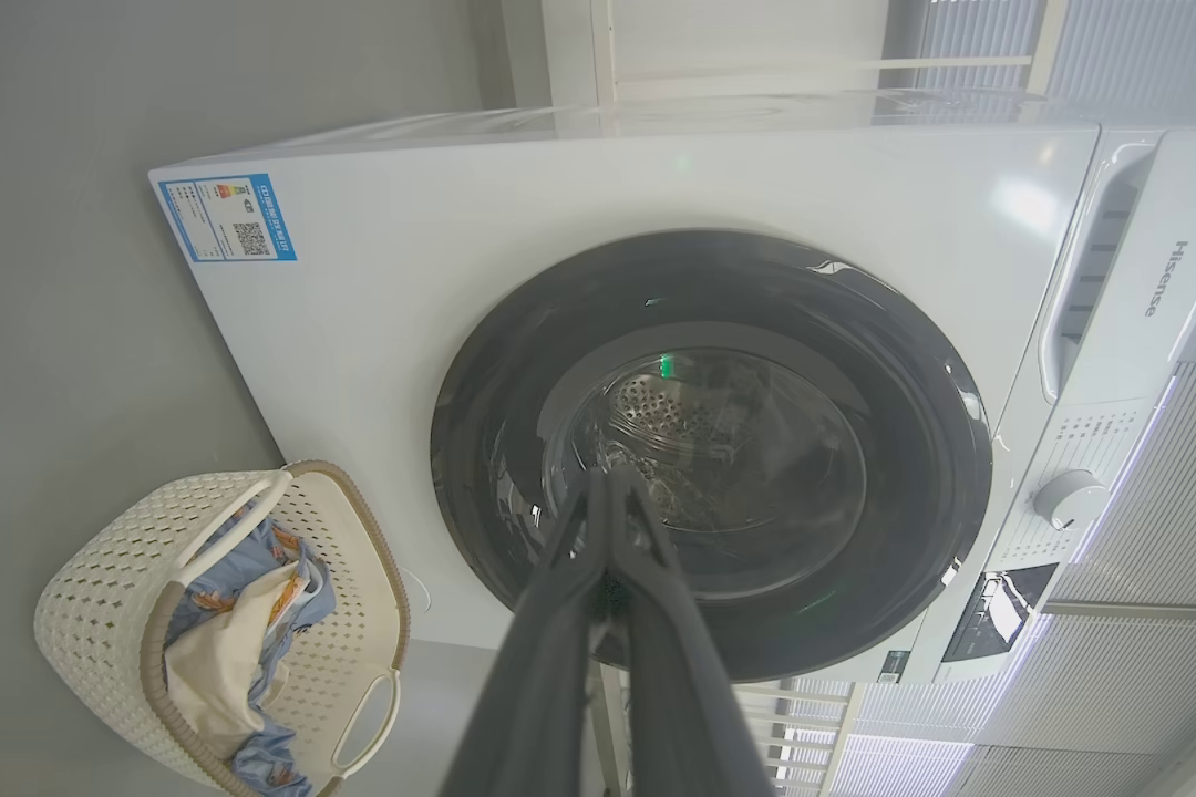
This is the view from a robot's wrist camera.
- Any idea how wide the dial at (1066, 497) is?
A: 54mm
B: 108mm
- A
- From the camera, how far is the dial at (1066, 497)?
A: 467mm
B: 281mm
C: 777mm
- A
- I want to know how far the cream basket at (101, 577) is from the camera.
A: 356mm
B: 620mm
- A
- I'm wondering how far the cream basket at (101, 577) is from the dial at (1066, 497).
A: 1093mm
B: 354mm
C: 515mm
D: 750mm
- D
